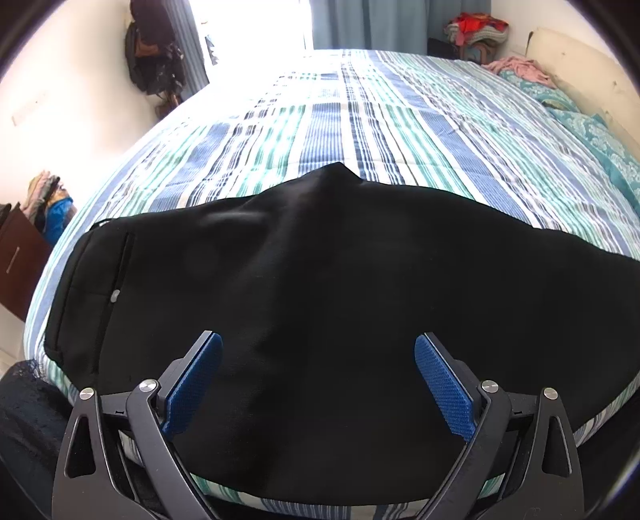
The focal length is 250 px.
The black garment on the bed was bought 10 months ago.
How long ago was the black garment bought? 10 months ago
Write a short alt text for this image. A gripper with blue pads reaches toward a black garment laid out on a bed.
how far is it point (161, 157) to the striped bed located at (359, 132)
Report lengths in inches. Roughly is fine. My estimate is 14 inches.
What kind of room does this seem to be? A bedroom
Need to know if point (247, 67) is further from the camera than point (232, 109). yes
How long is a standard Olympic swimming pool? 50 metres
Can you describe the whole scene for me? A black piece of clothing is spread across a bed with a striped blue, green and white cover, and a gripper's two jaws are in front of it. Behind it are patterned pillows, a cream headboard, a pile of folded cloth and blue-grey curtains beside a bright window. Bags or clothes hang on the wall at the left, above a dark brown piece of furniture with more items on it.
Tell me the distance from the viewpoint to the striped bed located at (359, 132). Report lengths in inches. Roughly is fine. I'd estimate 13 inches.
